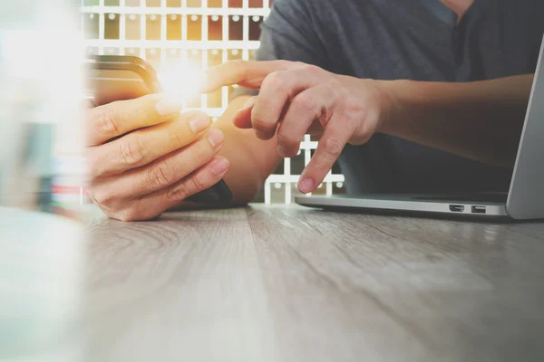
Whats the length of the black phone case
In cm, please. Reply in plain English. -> Looks like 14.0 cm.
